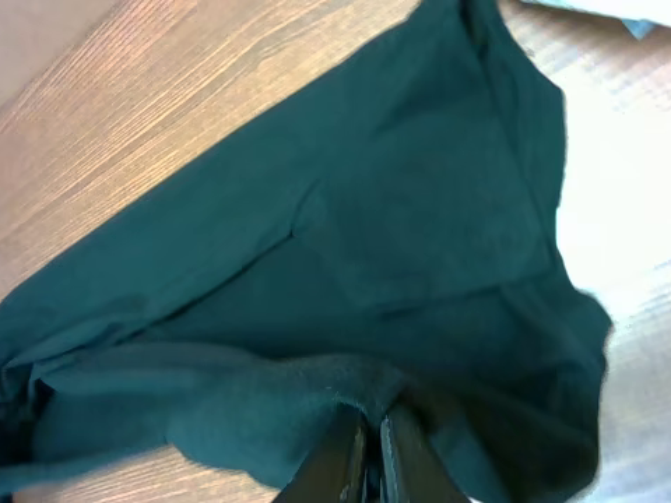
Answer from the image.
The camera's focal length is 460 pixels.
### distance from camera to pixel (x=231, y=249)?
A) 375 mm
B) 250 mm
A

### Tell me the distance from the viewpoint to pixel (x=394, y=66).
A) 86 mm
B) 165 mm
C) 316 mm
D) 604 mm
C

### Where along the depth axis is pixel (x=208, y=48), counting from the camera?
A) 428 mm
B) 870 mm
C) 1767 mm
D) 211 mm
A

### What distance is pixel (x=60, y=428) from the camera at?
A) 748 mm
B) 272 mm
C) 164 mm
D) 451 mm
D

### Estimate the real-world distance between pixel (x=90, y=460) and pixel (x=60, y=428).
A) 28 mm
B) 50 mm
B

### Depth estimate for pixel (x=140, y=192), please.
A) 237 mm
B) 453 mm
B

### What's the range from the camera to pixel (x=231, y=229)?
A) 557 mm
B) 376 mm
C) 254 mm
B

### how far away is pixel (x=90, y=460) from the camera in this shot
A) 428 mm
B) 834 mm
A

